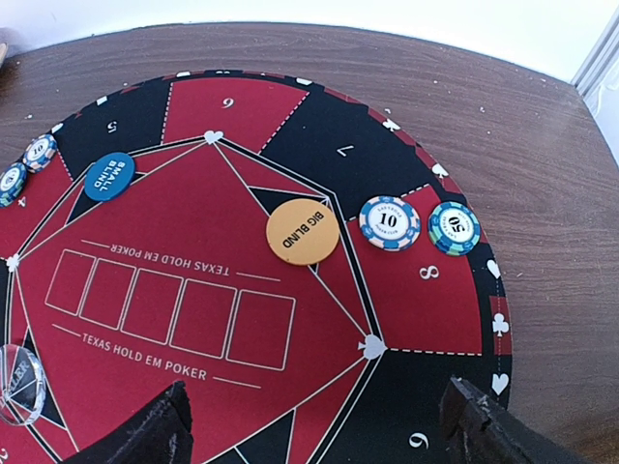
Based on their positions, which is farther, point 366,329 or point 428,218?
point 428,218

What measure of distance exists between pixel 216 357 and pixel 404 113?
258 mm

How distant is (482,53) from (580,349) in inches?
15.03

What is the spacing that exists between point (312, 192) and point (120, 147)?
0.582 feet

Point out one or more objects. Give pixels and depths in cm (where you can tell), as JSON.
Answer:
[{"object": "blue small blind button", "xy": [109, 176], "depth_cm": 23.1}, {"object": "orange big blind button", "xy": [302, 231], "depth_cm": 21.7}, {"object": "clear round disc", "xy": [19, 382]}]

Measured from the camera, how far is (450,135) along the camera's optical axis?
0.915 feet

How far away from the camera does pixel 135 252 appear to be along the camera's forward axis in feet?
0.680

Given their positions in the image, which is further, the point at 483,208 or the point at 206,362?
the point at 483,208

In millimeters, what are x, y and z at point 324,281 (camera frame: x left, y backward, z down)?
(-7, -206, 33)

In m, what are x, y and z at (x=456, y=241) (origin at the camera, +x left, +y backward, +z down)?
(-0.101, -0.218, 0.008)

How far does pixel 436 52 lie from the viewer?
35.0cm

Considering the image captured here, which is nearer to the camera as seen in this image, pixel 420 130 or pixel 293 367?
pixel 293 367

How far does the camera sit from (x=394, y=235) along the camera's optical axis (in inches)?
8.39

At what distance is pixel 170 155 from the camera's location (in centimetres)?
24.8

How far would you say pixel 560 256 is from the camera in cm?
22.7

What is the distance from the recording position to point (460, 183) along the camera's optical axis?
253mm

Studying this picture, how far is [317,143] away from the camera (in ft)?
0.849

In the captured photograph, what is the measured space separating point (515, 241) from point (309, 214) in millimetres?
166
